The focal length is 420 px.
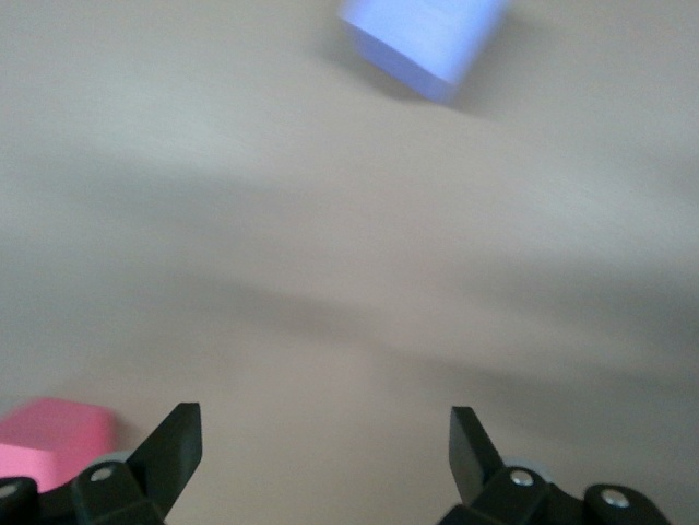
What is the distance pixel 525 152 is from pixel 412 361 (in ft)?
0.518

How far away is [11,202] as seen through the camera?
318 millimetres

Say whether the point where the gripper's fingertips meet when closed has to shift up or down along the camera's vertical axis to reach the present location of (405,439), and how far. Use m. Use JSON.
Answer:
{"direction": "down", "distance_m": 0.063}

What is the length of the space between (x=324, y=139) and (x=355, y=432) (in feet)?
0.691

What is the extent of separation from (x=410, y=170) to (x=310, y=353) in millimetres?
147

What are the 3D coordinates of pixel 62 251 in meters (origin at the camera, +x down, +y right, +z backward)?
(-0.012, -0.221, -0.319)

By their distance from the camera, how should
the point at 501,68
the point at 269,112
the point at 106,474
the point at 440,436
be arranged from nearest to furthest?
the point at 106,474 < the point at 501,68 < the point at 269,112 < the point at 440,436

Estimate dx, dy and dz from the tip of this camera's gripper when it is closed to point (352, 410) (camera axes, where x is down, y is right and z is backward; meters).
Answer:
(0.043, 0.010, -0.146)

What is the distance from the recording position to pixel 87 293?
322mm

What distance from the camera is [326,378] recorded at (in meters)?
0.309

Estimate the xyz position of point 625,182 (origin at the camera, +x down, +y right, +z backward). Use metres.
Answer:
(-0.053, 0.170, -0.263)

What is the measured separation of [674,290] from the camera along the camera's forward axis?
26.9 centimetres

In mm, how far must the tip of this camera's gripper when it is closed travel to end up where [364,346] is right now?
139

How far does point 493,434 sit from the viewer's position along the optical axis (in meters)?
0.300

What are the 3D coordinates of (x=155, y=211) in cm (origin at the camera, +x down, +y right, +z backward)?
(-4.0, -14.3, -30.5)

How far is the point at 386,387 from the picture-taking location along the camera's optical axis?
30.4 centimetres

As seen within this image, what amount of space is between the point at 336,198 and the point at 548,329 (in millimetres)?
168

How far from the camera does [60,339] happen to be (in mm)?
332

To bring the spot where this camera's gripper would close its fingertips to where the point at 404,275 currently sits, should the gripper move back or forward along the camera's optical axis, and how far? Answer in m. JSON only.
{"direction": "forward", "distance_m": 0.125}

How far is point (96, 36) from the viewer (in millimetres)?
290

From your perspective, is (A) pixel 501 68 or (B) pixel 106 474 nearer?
(B) pixel 106 474

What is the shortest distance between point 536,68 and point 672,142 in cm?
9.4

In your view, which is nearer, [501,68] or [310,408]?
[501,68]

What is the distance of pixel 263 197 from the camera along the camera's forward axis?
11.55 inches

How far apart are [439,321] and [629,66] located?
7.65 inches

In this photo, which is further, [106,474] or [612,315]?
[612,315]

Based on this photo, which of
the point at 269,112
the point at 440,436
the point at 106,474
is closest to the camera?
the point at 106,474
